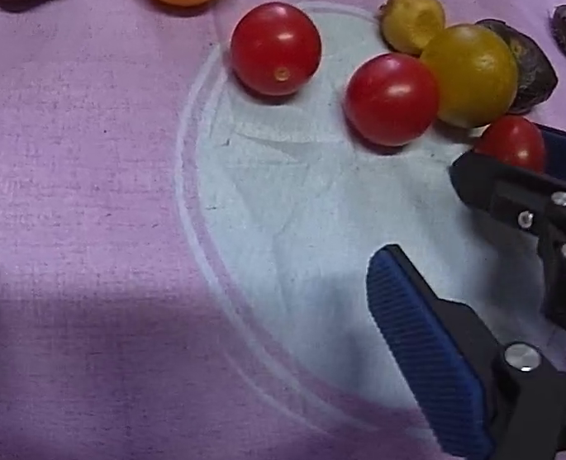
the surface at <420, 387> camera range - 9.6 cm
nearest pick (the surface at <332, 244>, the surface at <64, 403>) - the surface at <64, 403>
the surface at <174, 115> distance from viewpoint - 15.0 cm
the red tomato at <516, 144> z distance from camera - 16.4 cm
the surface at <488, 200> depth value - 16.1 cm
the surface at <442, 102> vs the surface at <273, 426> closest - the surface at <273, 426>
